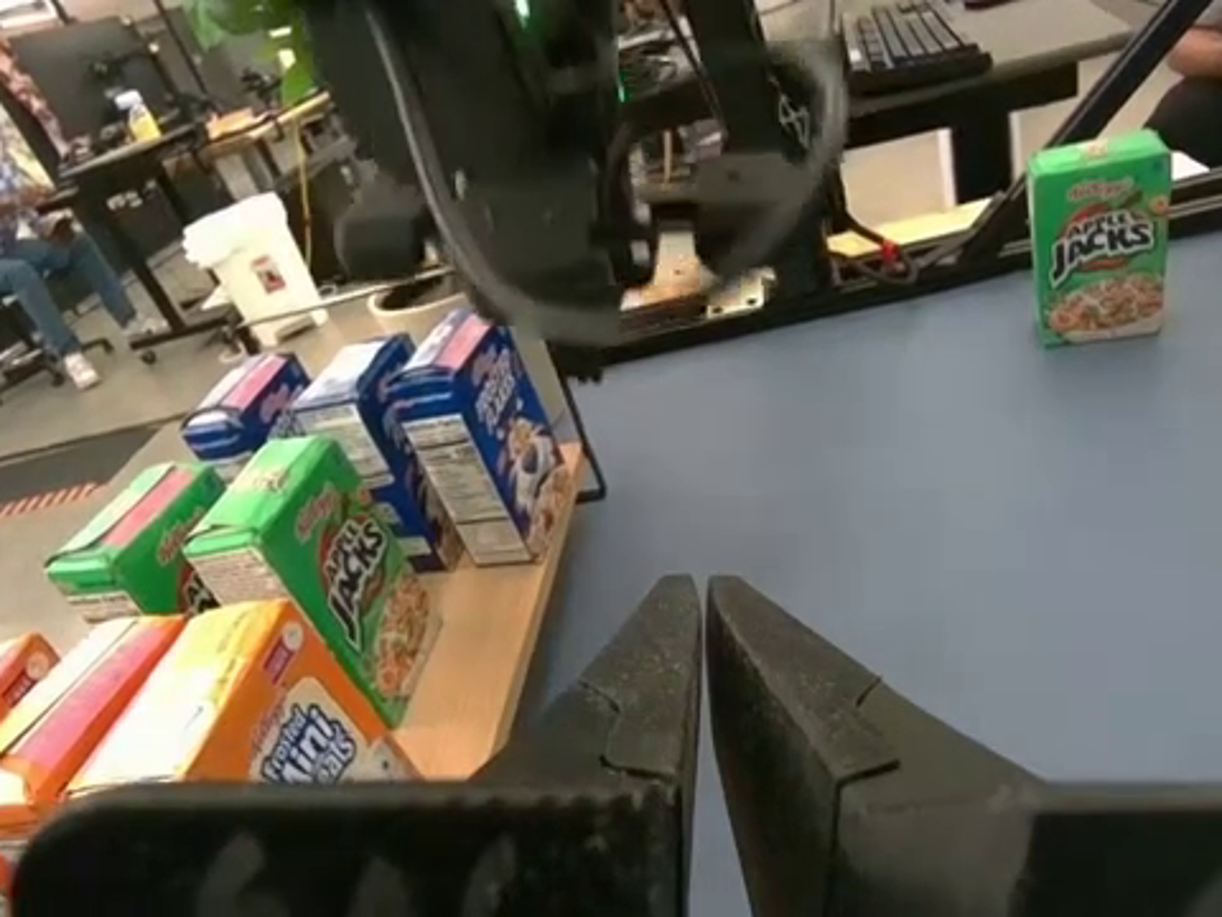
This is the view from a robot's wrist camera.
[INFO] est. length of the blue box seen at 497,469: 13 cm
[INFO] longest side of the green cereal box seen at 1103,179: 12 cm
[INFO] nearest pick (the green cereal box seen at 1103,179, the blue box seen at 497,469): the blue box
